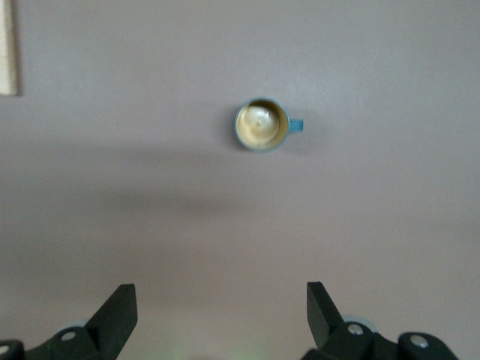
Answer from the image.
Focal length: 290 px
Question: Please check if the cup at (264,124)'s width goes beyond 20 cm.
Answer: nope

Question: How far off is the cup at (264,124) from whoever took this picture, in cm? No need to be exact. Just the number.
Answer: 53

